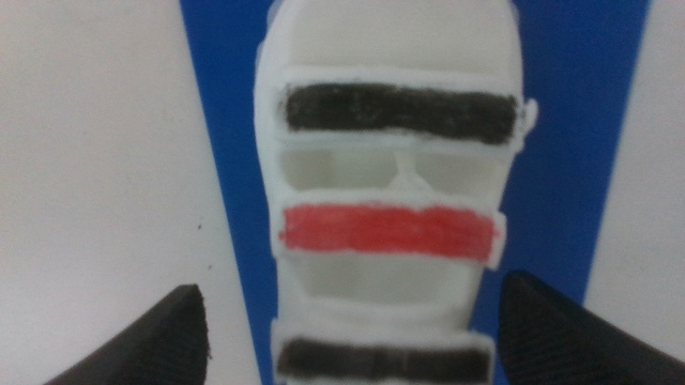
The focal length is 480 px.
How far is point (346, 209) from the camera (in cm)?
8.4
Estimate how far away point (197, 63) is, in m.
0.104
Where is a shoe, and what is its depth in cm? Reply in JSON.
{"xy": [391, 231], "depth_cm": 8.4}
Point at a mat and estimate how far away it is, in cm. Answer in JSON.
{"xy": [231, 160], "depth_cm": 11.6}
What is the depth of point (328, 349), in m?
0.087
